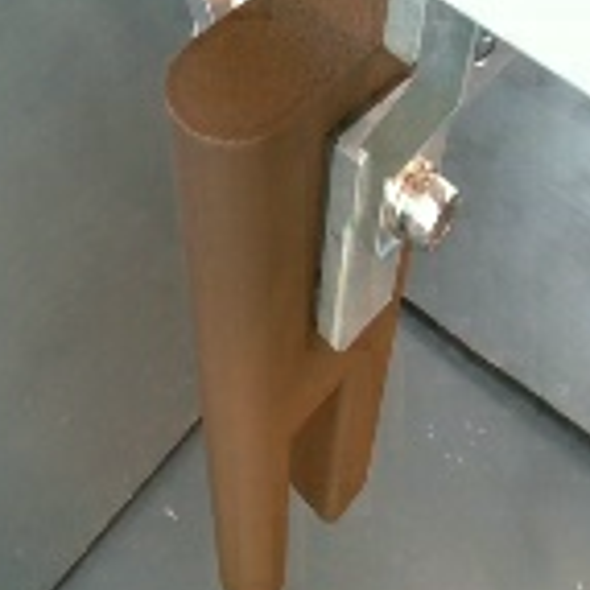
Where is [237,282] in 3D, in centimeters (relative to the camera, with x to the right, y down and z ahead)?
(-1.2, -0.2, 13.3)

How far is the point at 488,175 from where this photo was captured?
422mm

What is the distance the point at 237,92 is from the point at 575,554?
1.051 ft

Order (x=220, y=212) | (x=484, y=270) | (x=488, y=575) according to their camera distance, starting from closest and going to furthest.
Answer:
1. (x=220, y=212)
2. (x=488, y=575)
3. (x=484, y=270)

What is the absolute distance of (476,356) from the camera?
42.7 centimetres

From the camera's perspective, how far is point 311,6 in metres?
0.132

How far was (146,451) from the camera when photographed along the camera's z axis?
0.362 metres

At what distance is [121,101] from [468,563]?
27.3 cm

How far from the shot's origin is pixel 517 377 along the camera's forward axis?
0.406 metres

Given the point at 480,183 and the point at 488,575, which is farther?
the point at 480,183

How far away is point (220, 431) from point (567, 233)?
0.305 m

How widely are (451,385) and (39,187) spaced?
260 mm

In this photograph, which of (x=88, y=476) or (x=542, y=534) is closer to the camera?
(x=88, y=476)

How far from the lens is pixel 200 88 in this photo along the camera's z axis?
12.2cm

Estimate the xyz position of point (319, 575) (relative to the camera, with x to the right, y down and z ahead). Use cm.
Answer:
(1.4, 11.5, 34.5)

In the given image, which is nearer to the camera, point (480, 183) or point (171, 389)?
point (171, 389)

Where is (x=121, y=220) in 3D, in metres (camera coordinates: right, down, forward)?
(-0.097, -0.031, 0.363)

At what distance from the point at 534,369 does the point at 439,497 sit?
88mm

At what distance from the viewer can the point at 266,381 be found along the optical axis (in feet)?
0.496

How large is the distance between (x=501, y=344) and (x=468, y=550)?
105mm

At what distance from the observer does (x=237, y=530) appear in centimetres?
18.5

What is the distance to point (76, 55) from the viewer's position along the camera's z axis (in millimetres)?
354

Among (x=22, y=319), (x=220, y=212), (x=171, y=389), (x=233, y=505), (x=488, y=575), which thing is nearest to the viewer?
(x=220, y=212)
